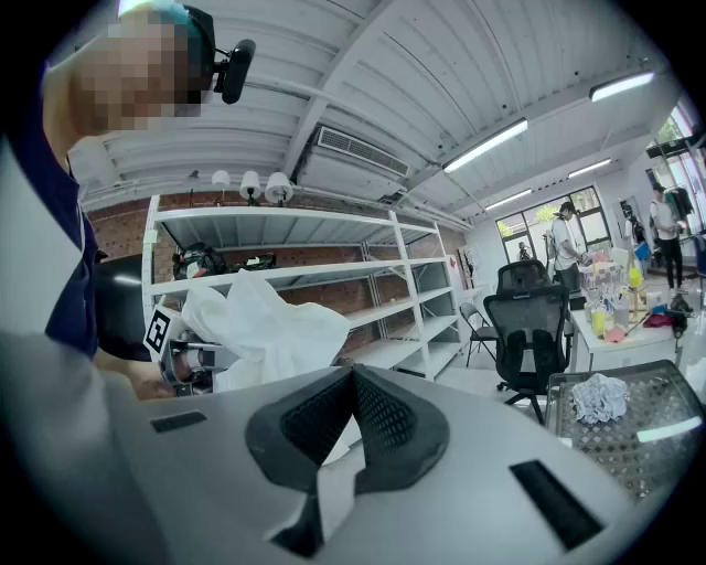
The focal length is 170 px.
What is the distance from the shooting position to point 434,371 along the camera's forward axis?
1.601m

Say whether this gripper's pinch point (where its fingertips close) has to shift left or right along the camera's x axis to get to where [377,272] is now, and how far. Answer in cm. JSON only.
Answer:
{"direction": "right", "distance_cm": 29.7}

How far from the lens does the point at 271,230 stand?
1221 millimetres

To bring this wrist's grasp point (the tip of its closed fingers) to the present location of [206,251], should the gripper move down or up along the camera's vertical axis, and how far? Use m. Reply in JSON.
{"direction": "up", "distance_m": 0.235}

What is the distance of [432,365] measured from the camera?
5.647 ft

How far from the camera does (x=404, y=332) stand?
6.655 ft

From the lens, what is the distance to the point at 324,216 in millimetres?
1184

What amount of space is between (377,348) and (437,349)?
105.8 cm

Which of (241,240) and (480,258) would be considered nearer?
(241,240)

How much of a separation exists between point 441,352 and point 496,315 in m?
1.377

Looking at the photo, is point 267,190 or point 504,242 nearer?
point 267,190

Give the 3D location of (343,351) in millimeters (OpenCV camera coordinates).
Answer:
(-112, 755, 1738)

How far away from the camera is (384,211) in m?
2.645

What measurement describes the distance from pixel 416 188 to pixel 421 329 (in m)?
2.168

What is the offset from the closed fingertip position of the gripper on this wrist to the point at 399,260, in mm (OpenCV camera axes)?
(447, -256, 1456)

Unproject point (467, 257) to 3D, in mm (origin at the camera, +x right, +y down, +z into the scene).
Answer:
(2887, -625, 3772)

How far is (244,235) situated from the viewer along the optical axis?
3.848 feet

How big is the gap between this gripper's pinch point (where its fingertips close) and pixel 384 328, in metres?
2.039

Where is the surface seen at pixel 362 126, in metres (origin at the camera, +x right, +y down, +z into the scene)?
(0.088, -1.634, 1.376)

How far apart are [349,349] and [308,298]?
723 mm

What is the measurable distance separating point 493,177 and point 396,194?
7.527 ft

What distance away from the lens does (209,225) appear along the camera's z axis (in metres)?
0.879

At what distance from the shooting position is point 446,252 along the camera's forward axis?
3.775 metres

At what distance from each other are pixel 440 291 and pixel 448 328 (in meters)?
0.747

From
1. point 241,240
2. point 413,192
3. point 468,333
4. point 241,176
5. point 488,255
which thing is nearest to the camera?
point 241,240

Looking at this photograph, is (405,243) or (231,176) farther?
(405,243)

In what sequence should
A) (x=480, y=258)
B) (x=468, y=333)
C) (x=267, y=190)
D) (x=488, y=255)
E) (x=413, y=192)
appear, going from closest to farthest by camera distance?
(x=267, y=190), (x=468, y=333), (x=413, y=192), (x=480, y=258), (x=488, y=255)
